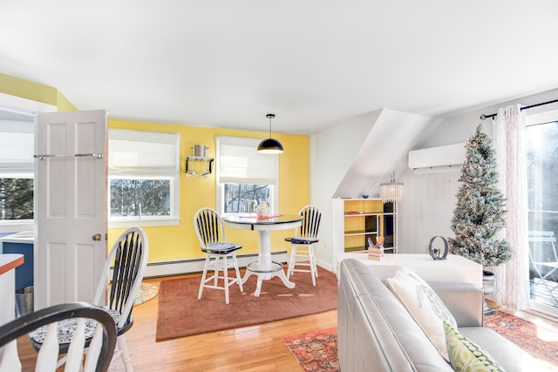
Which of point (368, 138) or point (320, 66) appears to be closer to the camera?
point (320, 66)

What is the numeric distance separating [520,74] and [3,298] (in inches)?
165

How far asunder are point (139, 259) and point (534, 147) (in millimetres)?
3970

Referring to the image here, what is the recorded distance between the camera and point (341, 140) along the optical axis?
438cm

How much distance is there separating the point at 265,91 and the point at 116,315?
229 cm

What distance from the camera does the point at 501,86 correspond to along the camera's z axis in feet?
9.26

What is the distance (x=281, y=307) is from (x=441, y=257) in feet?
5.61

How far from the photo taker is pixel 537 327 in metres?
2.70

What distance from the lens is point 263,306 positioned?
3.17 metres

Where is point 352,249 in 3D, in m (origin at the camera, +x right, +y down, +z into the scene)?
(1.24, 1.07, 4.82)

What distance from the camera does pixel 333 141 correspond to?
4.58m

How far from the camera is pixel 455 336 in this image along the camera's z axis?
1080 millimetres

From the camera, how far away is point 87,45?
2002 millimetres

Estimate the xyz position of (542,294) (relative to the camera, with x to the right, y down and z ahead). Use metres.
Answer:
(2.83, 1.16, 3.09)

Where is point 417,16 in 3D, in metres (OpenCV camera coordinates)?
(0.80, -0.99, 1.67)

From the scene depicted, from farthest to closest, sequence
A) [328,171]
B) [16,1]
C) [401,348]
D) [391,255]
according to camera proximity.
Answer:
[328,171]
[391,255]
[16,1]
[401,348]

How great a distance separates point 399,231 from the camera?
4.80 m

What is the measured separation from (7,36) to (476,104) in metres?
4.42

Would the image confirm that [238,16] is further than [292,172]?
No

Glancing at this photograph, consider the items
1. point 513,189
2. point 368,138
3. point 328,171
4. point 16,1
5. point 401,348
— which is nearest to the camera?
point 401,348

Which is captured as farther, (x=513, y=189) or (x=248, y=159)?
(x=248, y=159)

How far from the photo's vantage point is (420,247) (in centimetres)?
441

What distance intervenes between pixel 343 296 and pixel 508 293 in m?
2.57
